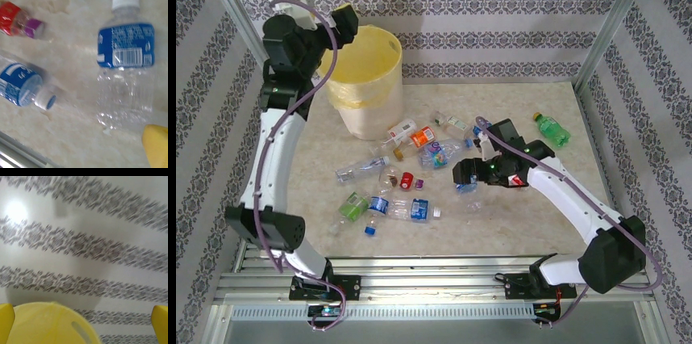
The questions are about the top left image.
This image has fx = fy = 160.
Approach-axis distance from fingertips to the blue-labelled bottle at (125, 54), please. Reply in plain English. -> The along-axis distance from the fingertips to the blue-labelled bottle at (125, 54) works out to 89 mm.
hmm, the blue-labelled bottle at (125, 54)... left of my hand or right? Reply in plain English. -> In this image, the blue-labelled bottle at (125, 54) sits on the gripper's right.
